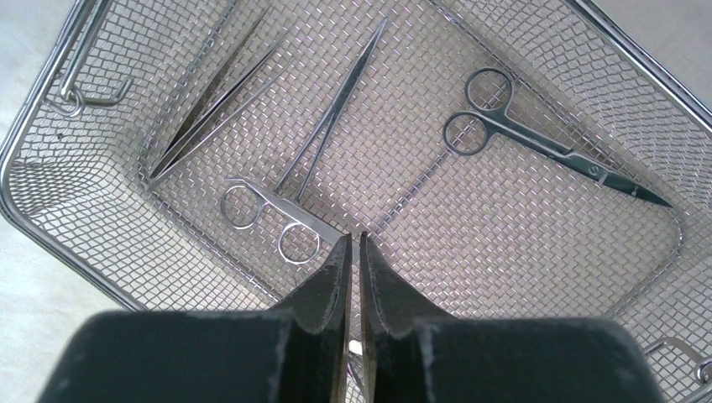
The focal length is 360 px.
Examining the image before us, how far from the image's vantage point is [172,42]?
0.698 feet

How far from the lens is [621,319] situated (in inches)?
9.12

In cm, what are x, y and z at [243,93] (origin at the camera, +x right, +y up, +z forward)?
(-7.2, 6.8, 22.6)

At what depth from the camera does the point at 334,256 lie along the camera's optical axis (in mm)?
116

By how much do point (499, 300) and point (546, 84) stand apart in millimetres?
137

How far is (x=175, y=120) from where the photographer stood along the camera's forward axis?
235 mm

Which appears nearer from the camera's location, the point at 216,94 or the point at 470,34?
the point at 470,34

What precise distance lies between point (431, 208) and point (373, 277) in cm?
13.9

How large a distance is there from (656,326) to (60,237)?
1.180 feet

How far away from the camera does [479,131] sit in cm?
21.6

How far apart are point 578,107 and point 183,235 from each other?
10.42 inches

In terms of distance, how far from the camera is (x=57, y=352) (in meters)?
0.287

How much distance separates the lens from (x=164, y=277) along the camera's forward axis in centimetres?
22.4

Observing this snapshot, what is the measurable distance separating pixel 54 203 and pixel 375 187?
18.6cm

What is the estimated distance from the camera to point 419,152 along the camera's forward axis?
0.222 meters

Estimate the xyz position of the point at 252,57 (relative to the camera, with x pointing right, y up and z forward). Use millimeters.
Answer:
(-65, 88, 220)

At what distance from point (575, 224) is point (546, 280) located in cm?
4.0

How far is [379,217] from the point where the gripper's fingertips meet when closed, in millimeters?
86

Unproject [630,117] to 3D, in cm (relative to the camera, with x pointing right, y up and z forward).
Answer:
(15.5, 4.8, 20.5)

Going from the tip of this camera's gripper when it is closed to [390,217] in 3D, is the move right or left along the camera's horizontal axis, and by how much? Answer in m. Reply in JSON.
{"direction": "right", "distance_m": 0.022}

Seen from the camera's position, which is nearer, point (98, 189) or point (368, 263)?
point (368, 263)

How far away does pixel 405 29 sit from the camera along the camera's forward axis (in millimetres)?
208

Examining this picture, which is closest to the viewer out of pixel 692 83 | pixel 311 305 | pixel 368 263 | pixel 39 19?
pixel 311 305

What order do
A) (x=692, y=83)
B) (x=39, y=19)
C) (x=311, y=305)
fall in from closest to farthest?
(x=311, y=305) < (x=692, y=83) < (x=39, y=19)

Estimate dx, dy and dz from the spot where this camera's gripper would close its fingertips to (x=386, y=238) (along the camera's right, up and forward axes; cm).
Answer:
(2.0, -0.7, 8.7)

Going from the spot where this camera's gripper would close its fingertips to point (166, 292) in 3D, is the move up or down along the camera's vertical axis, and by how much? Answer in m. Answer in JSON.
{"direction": "down", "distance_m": 0.038}

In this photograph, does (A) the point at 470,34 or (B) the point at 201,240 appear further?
(B) the point at 201,240
